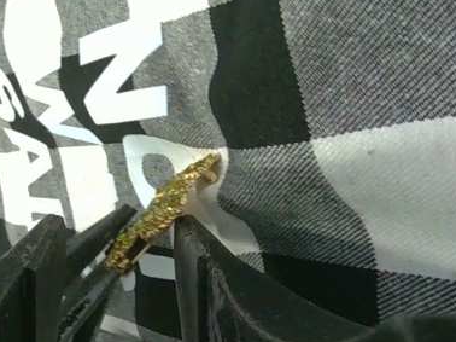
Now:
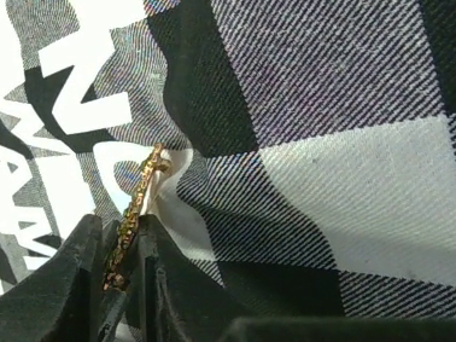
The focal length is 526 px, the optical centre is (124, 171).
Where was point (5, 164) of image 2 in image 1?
[25, 153]
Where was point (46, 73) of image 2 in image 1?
[84, 61]
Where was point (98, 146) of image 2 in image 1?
[128, 138]
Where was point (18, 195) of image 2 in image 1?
[35, 185]
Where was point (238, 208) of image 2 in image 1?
[281, 201]
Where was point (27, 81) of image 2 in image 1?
[62, 68]
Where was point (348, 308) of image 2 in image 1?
[383, 310]
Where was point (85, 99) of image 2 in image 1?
[121, 89]
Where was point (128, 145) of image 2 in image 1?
[160, 139]
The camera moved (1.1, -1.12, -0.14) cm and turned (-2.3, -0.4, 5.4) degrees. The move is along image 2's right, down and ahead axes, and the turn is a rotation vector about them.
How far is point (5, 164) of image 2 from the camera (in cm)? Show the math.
In image 1: (25, 153)
Lens distortion: small
With the camera's turn undone = (25, 153) rotated by (2.3, 0.4, -5.4) degrees = (26, 141)
Disparity in y = 141 - 164 = -23 px
Pixels from centre = 141 - 171 = -30 px
Depth = (focal length * move down - pixels from centre * move ahead) / disparity = (526 * (-1.12) - (-30) * (-0.14)) / (-23) = (-589.12 - 4.2) / (-23) = -593.32 / (-23) = 25.8 cm
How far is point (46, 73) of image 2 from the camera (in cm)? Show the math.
In image 1: (84, 61)
Lens distortion: small
With the camera's turn undone = (84, 61) rotated by (2.3, 0.4, -5.4) degrees = (76, 43)
Disparity in x = 76 - 46 = 30 px
Pixels from centre = 76 - 124 = -48 px
Depth = (focal length * move right - pixels from centre * move ahead) / disparity = (526 * 1.1 - (-48) * (-0.14)) / 30 = (578.6 - 6.72) / 30 = 571.88 / 30 = 19.1 cm
